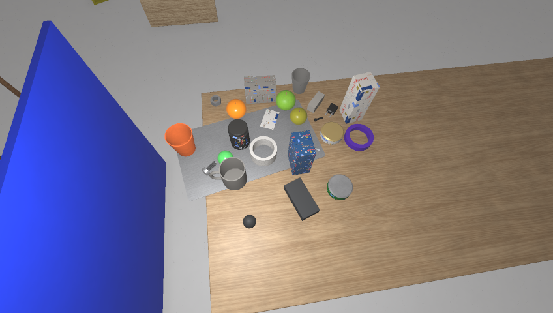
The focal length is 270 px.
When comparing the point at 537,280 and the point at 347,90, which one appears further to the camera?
the point at 537,280

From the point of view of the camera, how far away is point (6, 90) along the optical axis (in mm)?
1826

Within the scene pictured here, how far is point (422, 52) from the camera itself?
2103mm

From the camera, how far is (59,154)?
0.729m

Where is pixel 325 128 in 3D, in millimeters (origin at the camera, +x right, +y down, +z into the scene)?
(182, -106, 1017)

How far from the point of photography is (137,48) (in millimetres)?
2028

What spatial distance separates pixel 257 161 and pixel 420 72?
33.06 inches

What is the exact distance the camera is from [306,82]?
1056 millimetres

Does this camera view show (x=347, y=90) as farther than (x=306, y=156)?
Yes

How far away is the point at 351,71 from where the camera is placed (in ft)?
6.552

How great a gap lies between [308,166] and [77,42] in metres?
2.144

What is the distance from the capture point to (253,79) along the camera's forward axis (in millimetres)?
1047

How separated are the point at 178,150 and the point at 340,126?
590 millimetres

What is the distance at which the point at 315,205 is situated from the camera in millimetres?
891

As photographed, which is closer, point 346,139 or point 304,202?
point 304,202

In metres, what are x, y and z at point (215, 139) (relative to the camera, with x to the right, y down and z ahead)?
(-0.228, -0.062, 1.019)

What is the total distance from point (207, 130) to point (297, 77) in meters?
0.421
